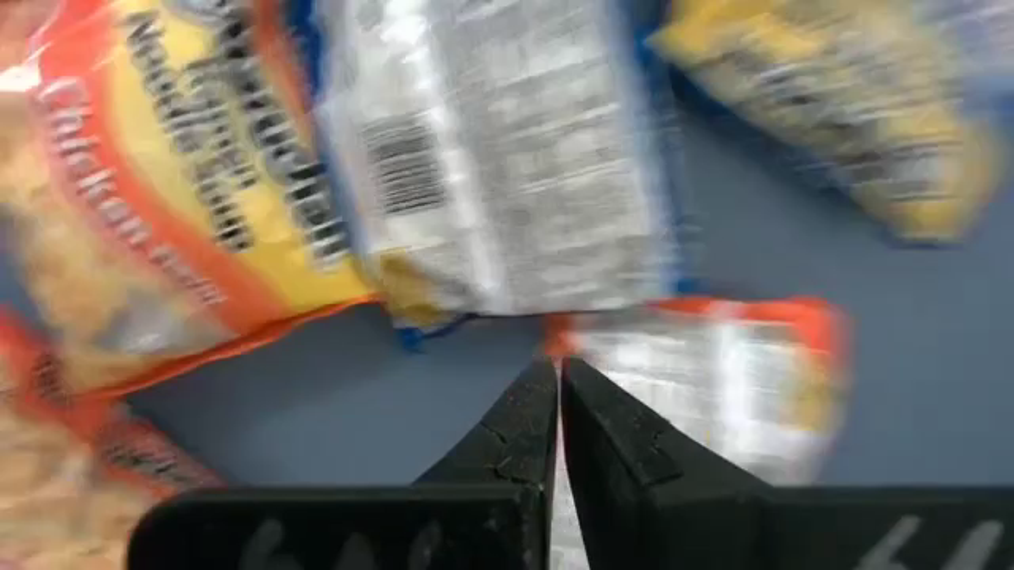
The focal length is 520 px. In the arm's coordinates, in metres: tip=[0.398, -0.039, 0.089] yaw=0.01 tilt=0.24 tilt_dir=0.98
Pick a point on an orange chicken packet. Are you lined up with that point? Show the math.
Orange chicken packet: pixel (175, 190)
Where the gripper would land: (514, 316)
Offset right in the picture ≈ -0.105 m
Offset up in the picture ≈ 0.043 m
Picture right, in the arm's axes = (cos(yaw), sin(yaw)) = (cos(0.01), sin(0.01)) = (1.000, 0.010)
Picture up, in the arm's axes = (-sin(yaw), cos(yaw)) = (-0.010, 1.000)
Move = offset right * picture right + offset up * picture up = -0.105 * (1.000, 0.010) + 0.043 * (-0.010, 1.000) = (-0.105, 0.042) m
Goal = tip + move = (0.398, -0.039) + (-0.105, 0.042) = (0.293, 0.003) m
Distance to move = sqrt((-0.105)^2 + 0.042^2) = 0.113 m
Lined up (within 0.02 m)? 0.113 >= 0.02, so no
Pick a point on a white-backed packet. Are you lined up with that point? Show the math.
White-backed packet: pixel (484, 159)
Where the gripper would land: (514, 316)
Offset right in the picture ≈ -0.010 m
Offset up in the picture ≈ 0.052 m
Picture right, in the arm's axes = (cos(yaw), sin(yaw)) = (cos(0.01), sin(0.01)) = (1.000, 0.010)
Picture up, in the arm's axes = (-sin(yaw), cos(yaw)) = (-0.010, 1.000)
Move = offset right * picture right + offset up * picture up = -0.010 * (1.000, 0.010) + 0.052 * (-0.010, 1.000) = (-0.011, 0.052) m
Goal = tip + move = (0.398, -0.039) + (-0.011, 0.052) = (0.387, 0.013) m
Distance to move = sqrt((-0.011)^2 + 0.052^2) = 0.053 m
Lined up (within 0.02 m)? 0.053 >= 0.02, so no
